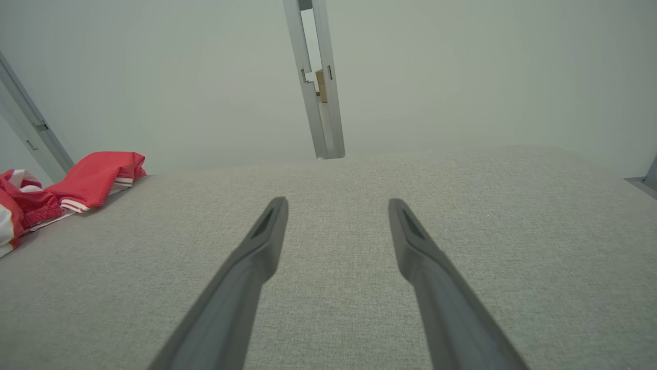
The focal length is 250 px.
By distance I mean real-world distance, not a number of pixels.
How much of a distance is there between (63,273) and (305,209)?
0.317 metres

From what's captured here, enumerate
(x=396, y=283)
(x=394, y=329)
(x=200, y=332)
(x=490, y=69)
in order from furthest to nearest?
1. (x=490, y=69)
2. (x=396, y=283)
3. (x=394, y=329)
4. (x=200, y=332)

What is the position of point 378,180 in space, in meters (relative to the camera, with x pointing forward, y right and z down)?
(0.375, 0.073, -0.005)

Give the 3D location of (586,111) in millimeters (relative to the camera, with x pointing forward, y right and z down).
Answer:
(646, 687, -193)

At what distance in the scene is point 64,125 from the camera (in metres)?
0.869

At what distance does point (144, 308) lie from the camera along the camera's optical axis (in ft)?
0.791

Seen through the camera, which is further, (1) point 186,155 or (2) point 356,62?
(1) point 186,155

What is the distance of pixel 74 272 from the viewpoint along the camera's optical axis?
304 millimetres

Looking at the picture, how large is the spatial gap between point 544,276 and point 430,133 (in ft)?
1.883

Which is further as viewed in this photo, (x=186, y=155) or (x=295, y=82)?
(x=186, y=155)

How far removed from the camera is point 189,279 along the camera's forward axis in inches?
10.31

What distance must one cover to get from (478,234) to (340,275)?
147 mm

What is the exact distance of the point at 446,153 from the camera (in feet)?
1.404

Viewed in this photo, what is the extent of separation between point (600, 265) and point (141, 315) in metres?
0.417

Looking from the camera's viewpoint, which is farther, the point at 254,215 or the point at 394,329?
the point at 254,215

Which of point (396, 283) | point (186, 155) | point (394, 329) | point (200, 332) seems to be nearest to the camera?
point (200, 332)

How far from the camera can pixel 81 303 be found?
0.848ft

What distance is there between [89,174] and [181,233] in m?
0.338

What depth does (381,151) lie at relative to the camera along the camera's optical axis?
770mm

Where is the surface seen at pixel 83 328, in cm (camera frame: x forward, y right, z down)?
(23.4, -23.9, 14.2)

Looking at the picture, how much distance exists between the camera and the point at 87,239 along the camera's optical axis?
361 millimetres

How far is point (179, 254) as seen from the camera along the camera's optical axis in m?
0.296

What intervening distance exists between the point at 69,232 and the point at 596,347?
642 mm
